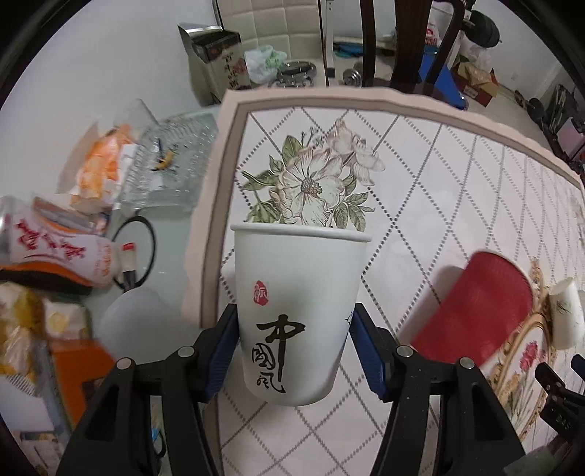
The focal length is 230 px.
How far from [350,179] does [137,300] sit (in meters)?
0.24

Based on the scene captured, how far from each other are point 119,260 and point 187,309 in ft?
0.41

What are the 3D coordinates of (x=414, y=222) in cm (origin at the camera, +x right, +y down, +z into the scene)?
(13.1, -2.7, 21.8)

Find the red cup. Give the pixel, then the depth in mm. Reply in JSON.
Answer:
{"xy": [475, 311], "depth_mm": 127}

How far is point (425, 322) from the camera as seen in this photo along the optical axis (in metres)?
0.19

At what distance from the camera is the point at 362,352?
0.09m

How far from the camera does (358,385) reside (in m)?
0.19

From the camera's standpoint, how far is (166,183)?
25.0 cm

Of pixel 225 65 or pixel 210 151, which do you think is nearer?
pixel 210 151

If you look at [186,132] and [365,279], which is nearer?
[365,279]

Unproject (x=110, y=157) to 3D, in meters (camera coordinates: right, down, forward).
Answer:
(-0.277, -0.137, 0.233)

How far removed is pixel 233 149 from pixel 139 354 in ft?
0.82

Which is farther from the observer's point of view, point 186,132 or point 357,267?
point 186,132

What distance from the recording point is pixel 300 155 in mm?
247

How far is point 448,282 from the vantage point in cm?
19.9

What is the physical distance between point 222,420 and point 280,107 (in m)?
0.40

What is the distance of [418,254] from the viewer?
0.21 metres

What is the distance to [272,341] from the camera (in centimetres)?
8.7

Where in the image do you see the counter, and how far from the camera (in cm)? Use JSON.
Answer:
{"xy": [456, 183], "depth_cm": 22.2}
